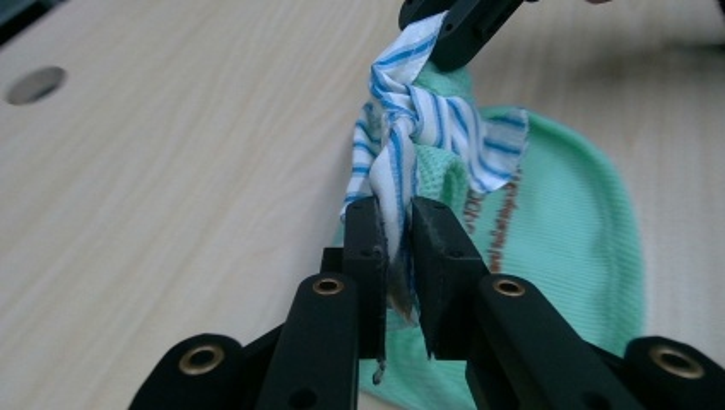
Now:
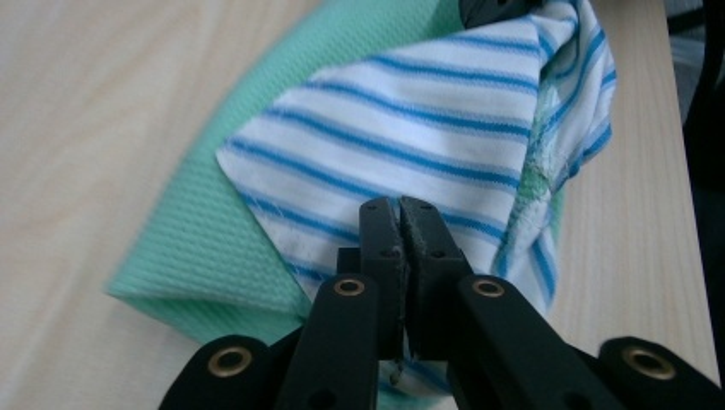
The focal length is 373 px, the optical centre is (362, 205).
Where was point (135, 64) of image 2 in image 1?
[317, 149]
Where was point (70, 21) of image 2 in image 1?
[277, 123]
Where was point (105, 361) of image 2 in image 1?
hidden
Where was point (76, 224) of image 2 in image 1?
[284, 254]
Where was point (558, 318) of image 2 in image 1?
hidden
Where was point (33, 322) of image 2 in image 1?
[261, 314]
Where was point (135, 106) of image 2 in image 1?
[318, 178]
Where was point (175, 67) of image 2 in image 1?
[342, 151]
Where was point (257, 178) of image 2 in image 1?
hidden
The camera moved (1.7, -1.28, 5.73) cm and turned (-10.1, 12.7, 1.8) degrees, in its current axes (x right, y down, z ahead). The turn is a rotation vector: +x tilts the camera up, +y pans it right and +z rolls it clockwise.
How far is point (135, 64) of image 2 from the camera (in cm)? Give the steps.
Same point in image 1: (317, 149)
Lens distortion: small
Without the rotation = (317, 149) rotated by (10.1, -12.7, -1.8) degrees = (222, 77)
Shift in x = 222 - 135 = 87 px
Pixels from centre = 222 - 362 = -140 px
Depth = (focal length · move right - pixels from centre · move ahead) / shift = (373 · 1.7 - (-140) · 5.73) / 87 = (634.1 - (-802.2)) / 87 = 1436.3 / 87 = 16.5 cm
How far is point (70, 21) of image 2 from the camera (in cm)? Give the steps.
Same point in image 1: (277, 123)
Lens distortion: small
Without the rotation = (277, 123) rotated by (10.1, -12.7, -1.8) degrees = (171, 44)
Shift in x = 171 - 70 = 101 px
Pixels from centre = 171 - 362 = -191 px
Depth = (focal length · move right - pixels from centre · move ahead) / shift = (373 · 1.7 - (-191) · 5.73) / 101 = (634.1 - (-1094.43)) / 101 = 1728.53 / 101 = 17.1 cm
